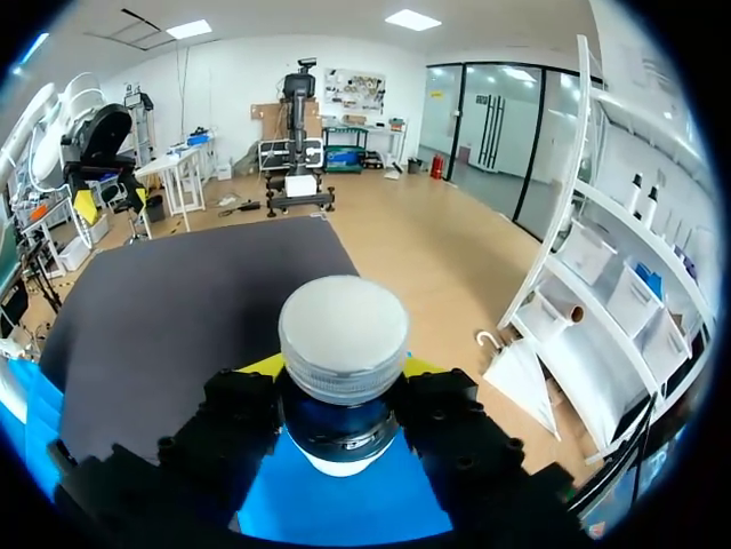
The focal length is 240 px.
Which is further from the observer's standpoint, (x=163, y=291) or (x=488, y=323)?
(x=488, y=323)

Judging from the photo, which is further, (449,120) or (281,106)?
(449,120)

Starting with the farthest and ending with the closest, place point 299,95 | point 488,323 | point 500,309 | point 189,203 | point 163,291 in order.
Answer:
1. point 189,203
2. point 299,95
3. point 500,309
4. point 488,323
5. point 163,291

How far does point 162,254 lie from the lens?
1.334 ft

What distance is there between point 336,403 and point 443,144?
469.3cm

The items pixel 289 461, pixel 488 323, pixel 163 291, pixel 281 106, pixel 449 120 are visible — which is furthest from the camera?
pixel 449 120

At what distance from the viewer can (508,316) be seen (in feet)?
3.851

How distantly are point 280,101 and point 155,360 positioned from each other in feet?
13.331

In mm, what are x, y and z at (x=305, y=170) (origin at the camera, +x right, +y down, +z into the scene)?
(-481, -999, 2327)

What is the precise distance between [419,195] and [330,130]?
1.739 metres

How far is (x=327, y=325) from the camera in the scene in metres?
0.067

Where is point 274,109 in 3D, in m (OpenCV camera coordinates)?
(-1.183, -2.423, 2.979)

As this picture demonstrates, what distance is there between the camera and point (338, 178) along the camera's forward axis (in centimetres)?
334.8

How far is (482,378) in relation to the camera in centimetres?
103.8

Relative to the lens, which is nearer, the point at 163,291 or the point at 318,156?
the point at 163,291

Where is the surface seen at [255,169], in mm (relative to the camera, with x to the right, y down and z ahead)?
(-1552, -1570, 3433)

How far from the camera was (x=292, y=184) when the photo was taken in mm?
2243

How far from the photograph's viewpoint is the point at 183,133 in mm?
2725

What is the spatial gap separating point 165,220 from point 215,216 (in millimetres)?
706

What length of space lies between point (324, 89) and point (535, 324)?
13.842 feet

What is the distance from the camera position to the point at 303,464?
6.53 inches

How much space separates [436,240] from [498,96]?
271.1 cm

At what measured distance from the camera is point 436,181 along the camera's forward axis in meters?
3.757
